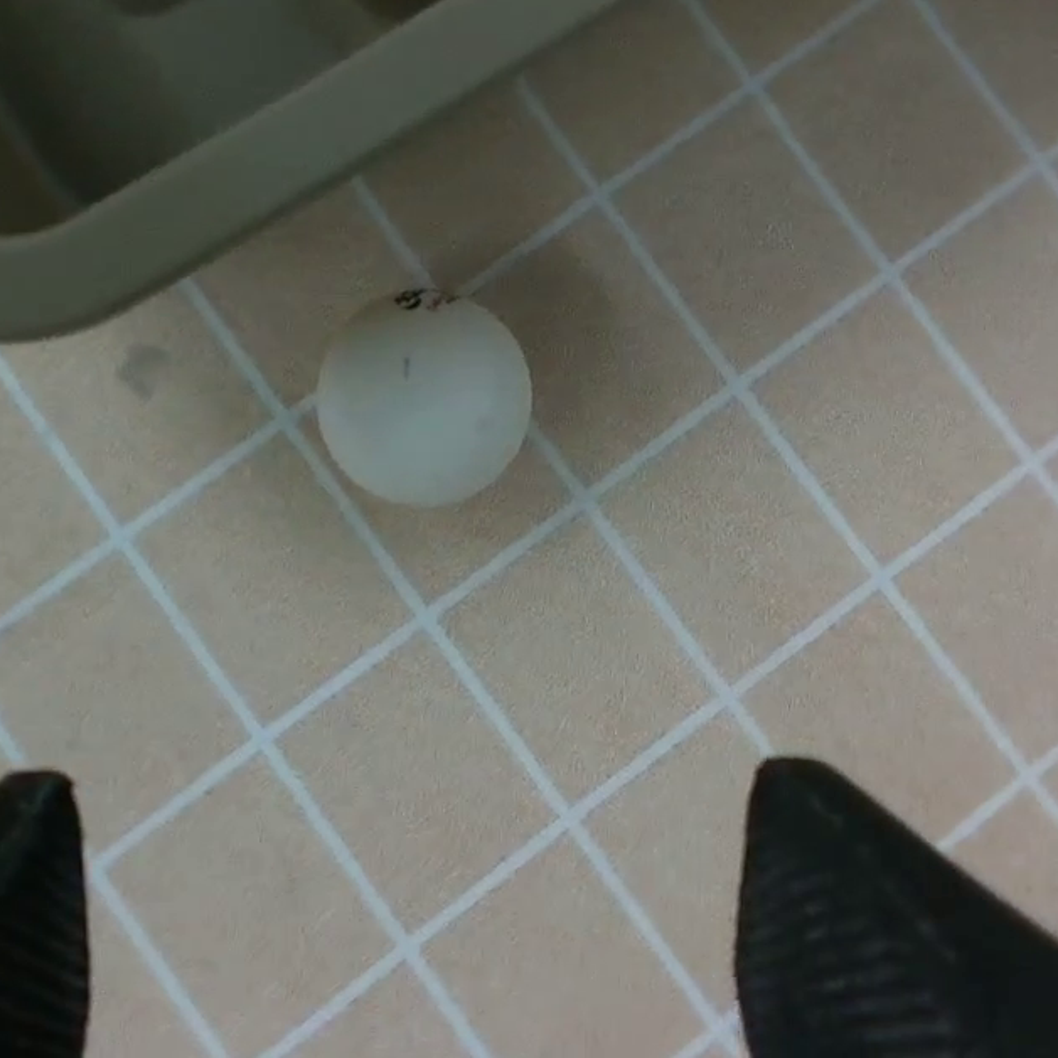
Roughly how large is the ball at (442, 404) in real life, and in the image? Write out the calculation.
Physical size ≈ 3.9 cm
Edge pixels: (320, 369), (526, 428)
Size in the image = √((526 - 320)² + (428 - 369)²) = 214 px
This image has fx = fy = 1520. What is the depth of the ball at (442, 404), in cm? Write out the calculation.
Distance = focal length · physical size / size in the image = 1520 · 3.9 / 214 = 27.7 cm
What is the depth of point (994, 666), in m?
0.311
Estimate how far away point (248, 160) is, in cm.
21.6
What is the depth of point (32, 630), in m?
0.298
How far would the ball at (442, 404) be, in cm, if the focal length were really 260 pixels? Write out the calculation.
Distance = focal length · physical size / size in the image = 260 · 3.9 / 214 = 4.7 cm
